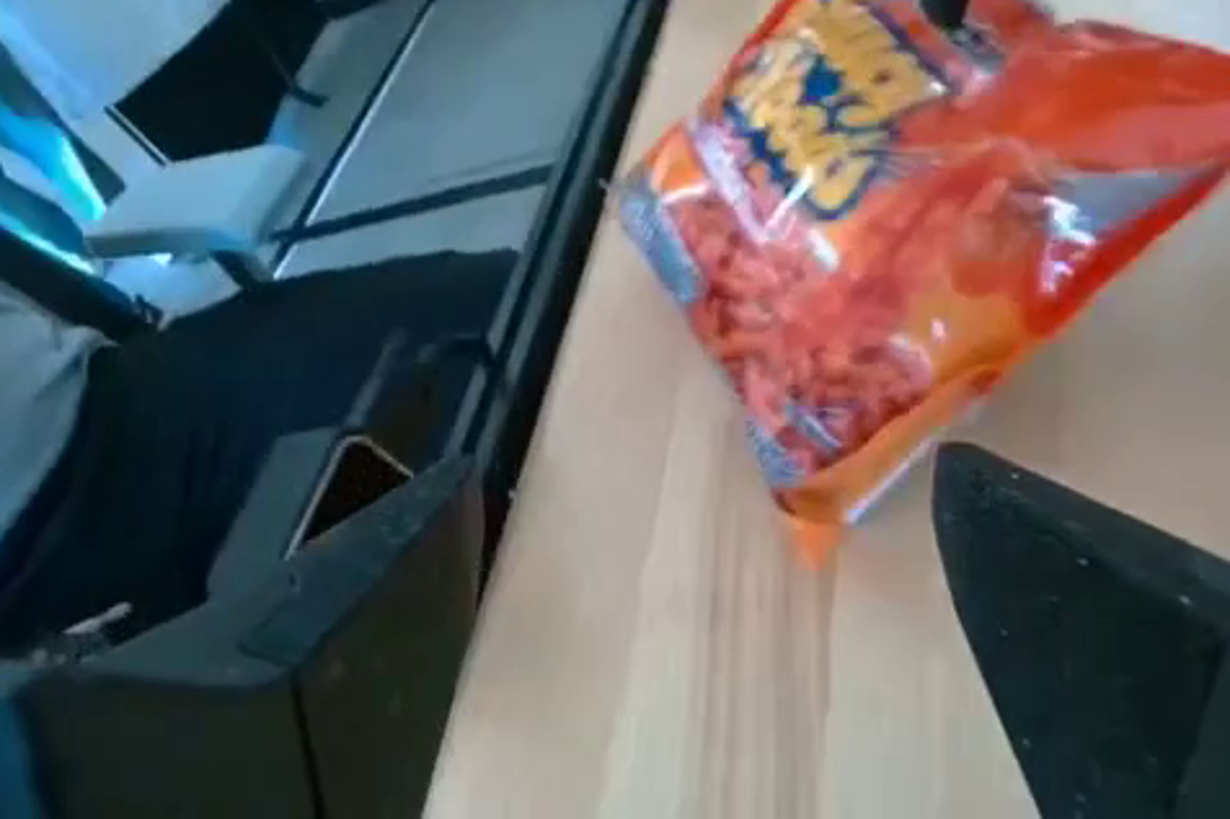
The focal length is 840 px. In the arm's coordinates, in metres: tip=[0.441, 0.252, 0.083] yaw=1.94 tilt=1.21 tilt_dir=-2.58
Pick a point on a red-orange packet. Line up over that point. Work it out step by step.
Red-orange packet: at (916, 176)
Spot straight below the gripper: (869, 721)
Error right in the image ≈ 0.042 m
Error up in the image ≈ 0.074 m
Image right, in the arm's axes = (cos(yaw), sin(yaw)) = (cos(1.94), sin(1.94)) = (-0.361, 0.933)
Image up, in the arm's axes = (-sin(yaw), cos(yaw)) = (-0.933, -0.361)
Move = error right * image right + error up * image up = 0.042 * (-0.361, 0.933) + 0.074 * (-0.933, -0.361) = (-0.084, 0.012) m
New position = tip + move = (0.441, 0.252) + (-0.084, 0.012) = (0.357, 0.264) m
Distance to move = sqrt((-0.084)^2 + 0.012^2) = 0.085 m
Already lined up (within 0.02 m)? 0.085 >= 0.02, so no
